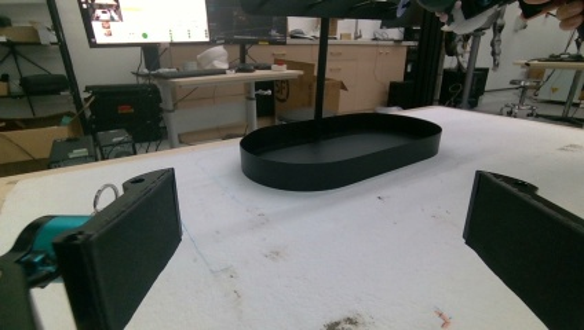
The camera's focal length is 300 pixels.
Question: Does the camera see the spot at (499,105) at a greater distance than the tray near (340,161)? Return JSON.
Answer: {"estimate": true}

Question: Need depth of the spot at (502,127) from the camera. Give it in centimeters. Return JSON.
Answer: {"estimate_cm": 53.5}

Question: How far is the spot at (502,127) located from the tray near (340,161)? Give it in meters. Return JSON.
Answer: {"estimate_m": 0.411}

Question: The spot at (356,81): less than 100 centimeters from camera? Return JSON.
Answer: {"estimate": false}

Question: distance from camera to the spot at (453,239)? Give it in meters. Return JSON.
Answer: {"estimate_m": 0.224}

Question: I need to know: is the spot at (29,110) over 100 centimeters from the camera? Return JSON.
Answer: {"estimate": true}

